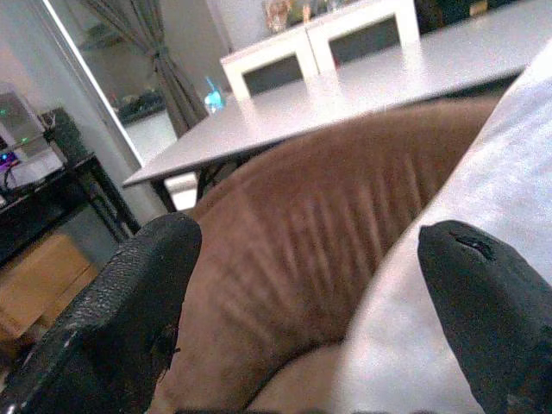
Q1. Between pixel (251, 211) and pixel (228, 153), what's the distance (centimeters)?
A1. 21.3 cm.

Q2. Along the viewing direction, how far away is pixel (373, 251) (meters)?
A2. 0.585 m.

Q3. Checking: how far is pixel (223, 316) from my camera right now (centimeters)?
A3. 60.1 cm.

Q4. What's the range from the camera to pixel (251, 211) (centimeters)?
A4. 63.9 cm.

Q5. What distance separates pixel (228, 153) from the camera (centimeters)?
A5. 79.6 cm.

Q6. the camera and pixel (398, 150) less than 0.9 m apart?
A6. Yes.

